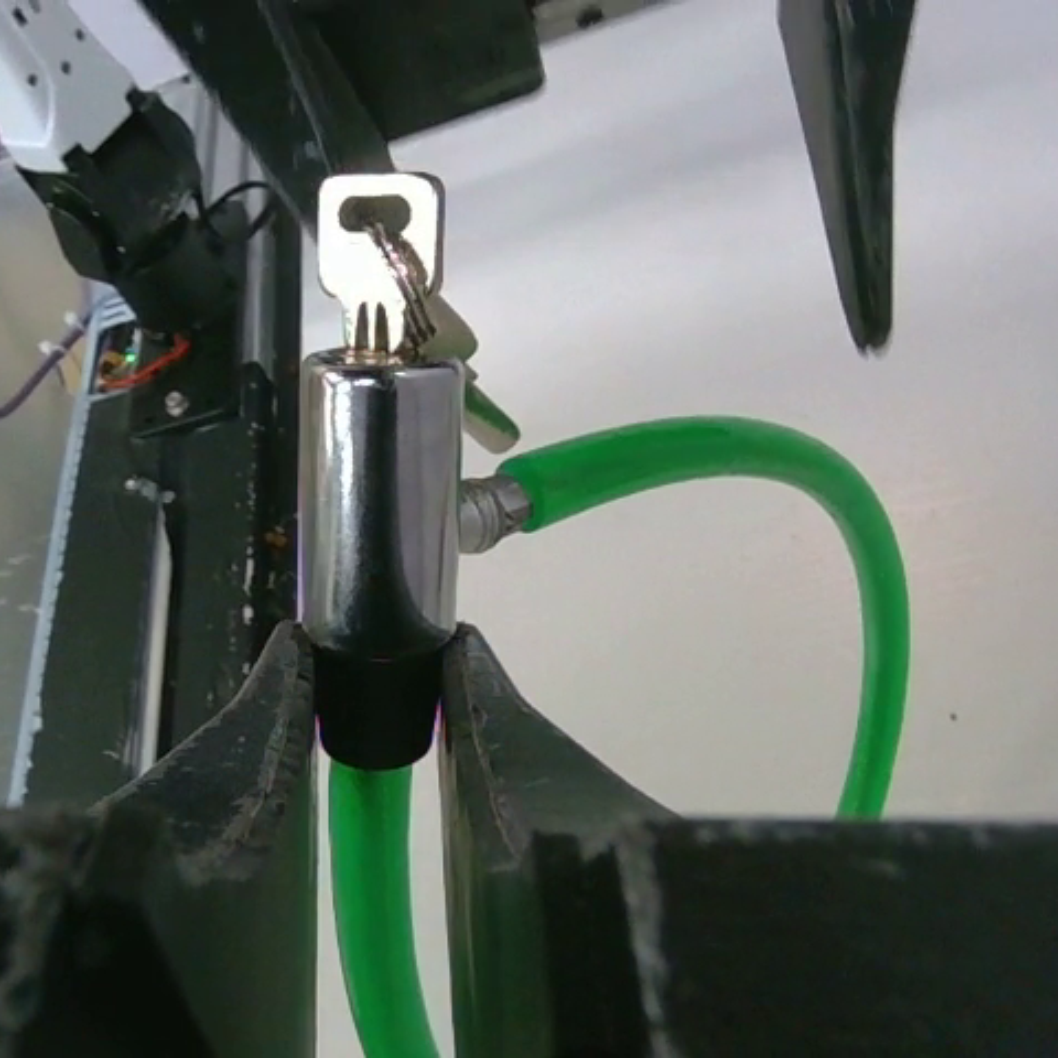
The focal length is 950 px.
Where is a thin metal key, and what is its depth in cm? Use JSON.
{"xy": [378, 208], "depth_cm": 12.9}
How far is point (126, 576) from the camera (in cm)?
51.4
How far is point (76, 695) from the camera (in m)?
0.482
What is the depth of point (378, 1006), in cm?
13.0
